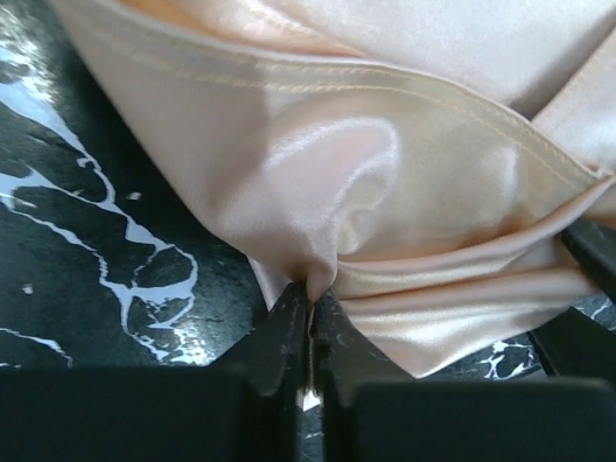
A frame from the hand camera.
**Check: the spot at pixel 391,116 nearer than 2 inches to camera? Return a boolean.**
false

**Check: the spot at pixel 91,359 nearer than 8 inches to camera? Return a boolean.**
true

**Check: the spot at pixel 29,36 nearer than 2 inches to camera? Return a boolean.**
false

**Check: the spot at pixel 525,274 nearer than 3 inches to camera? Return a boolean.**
false

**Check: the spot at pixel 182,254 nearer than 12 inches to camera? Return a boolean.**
true

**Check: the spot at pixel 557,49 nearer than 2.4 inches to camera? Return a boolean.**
false

